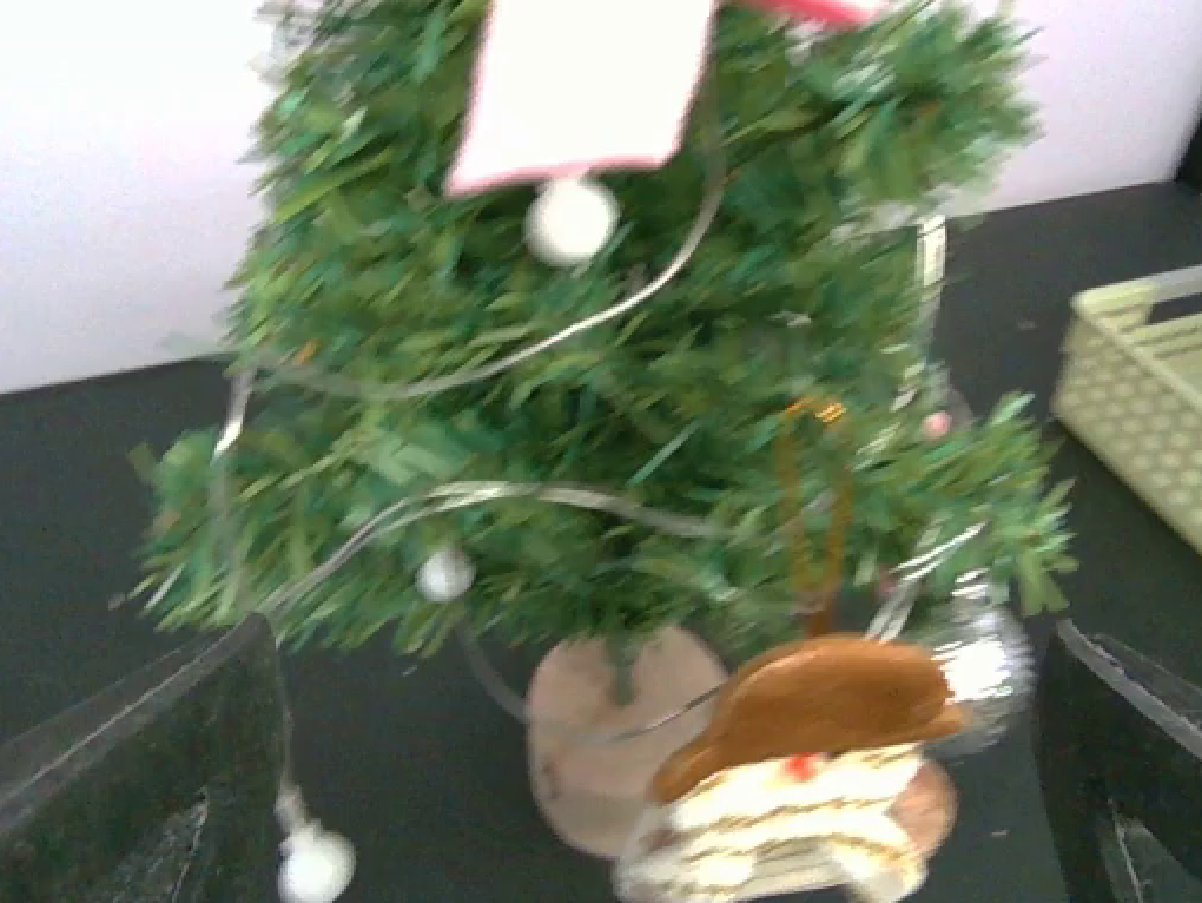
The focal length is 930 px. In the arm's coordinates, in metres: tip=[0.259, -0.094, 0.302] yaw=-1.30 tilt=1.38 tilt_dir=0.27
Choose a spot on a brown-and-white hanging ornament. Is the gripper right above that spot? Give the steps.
Brown-and-white hanging ornament: at (807, 767)
Spot straight below the gripper: below the picture
Offset right in the picture ≈ 0.032 m
Offset up in the picture ≈ 0.042 m
Picture right, in the arm's axes = (cos(yaw), sin(yaw)) = (cos(-1.30), sin(-1.30)) = (0.267, -0.964)
Picture up, in the arm's axes = (-sin(yaw), cos(yaw)) = (0.964, 0.267)
Move = offset right * picture right + offset up * picture up = 0.032 * (0.267, -0.964) + 0.042 * (0.964, 0.267) = (0.049, -0.020) m
Goal = tip + move = (0.259, -0.094) + (0.049, -0.020) = (0.308, -0.114) m
Distance to move = sqrt(0.049^2 + (-0.020)^2) = 0.053 m
Lined up (within 0.02 m)? 0.053 >= 0.02, so no
